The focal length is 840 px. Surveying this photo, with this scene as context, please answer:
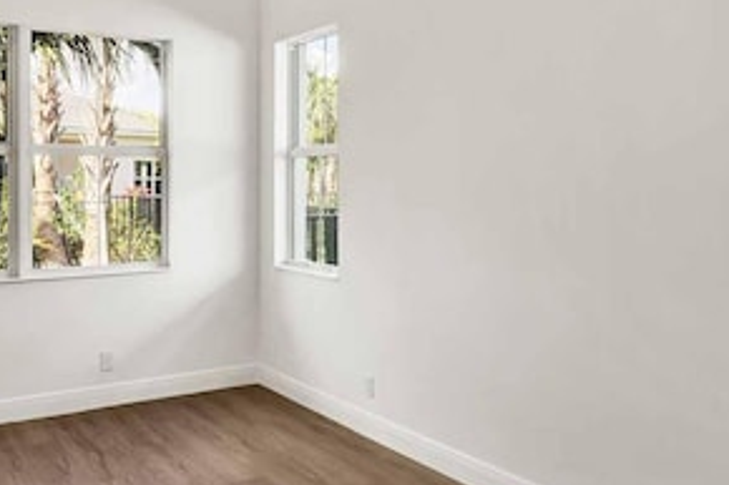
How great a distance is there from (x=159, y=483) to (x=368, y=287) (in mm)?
1305

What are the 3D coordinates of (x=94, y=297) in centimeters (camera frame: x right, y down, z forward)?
(-151, 30, 495)

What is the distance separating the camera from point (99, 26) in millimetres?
4808

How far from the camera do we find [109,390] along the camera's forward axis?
5.01 m

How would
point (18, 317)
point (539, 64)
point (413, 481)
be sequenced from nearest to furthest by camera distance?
point (539, 64), point (413, 481), point (18, 317)

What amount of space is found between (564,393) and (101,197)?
3037 mm

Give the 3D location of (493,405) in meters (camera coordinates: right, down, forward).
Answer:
(0.54, 0.66, 3.50)

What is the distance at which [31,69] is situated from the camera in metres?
4.71

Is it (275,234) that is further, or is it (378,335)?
(275,234)

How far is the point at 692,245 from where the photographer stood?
2.62 meters

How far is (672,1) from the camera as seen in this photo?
8.59 feet

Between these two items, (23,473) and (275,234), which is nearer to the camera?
(23,473)

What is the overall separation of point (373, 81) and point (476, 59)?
2.67 ft

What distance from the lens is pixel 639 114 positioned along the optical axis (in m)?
2.76

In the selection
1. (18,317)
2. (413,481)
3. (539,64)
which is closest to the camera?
(539,64)

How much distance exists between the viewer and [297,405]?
16.2 feet

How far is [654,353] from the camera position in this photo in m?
2.78

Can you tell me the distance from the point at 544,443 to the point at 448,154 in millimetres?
1282

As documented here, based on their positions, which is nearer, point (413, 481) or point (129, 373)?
point (413, 481)

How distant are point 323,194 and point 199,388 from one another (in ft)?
4.65

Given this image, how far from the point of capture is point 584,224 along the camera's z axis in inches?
118

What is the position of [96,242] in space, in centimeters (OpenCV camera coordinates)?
(-153, -1, 500)

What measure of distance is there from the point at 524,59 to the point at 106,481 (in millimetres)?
2533
